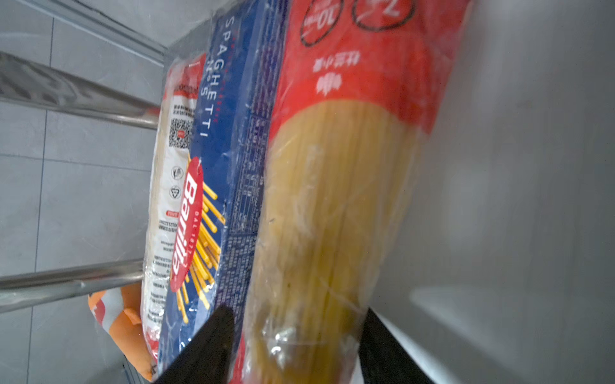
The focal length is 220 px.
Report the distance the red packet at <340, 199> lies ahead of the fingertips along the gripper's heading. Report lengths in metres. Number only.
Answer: 0.005
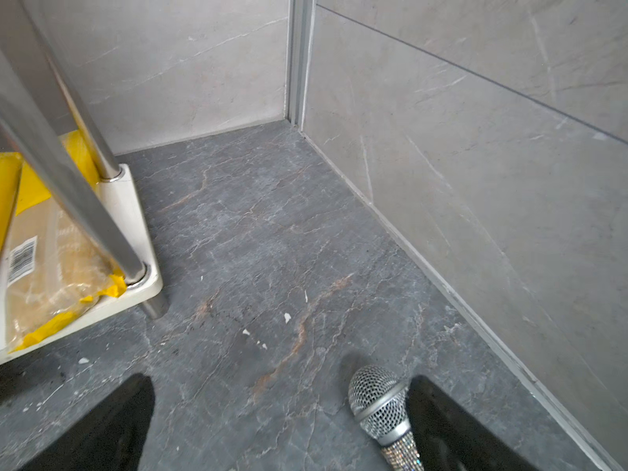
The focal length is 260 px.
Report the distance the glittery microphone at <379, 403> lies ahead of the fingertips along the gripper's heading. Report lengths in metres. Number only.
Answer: 0.065
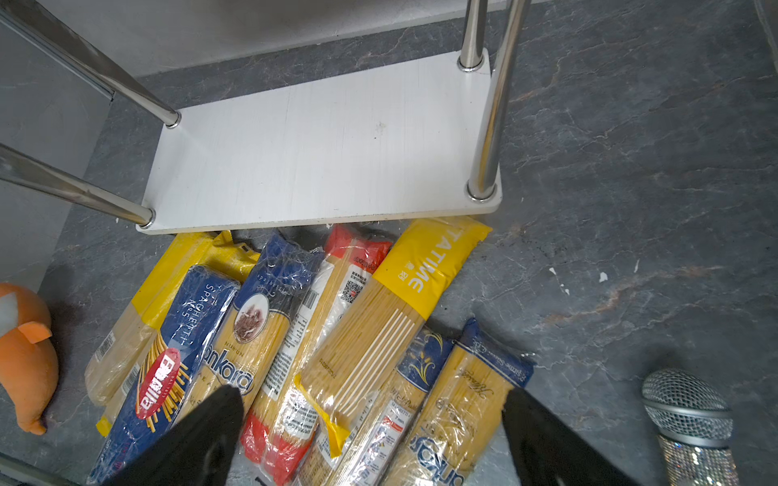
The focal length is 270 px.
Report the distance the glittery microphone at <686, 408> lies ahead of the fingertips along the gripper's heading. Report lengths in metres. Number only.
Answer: 0.074
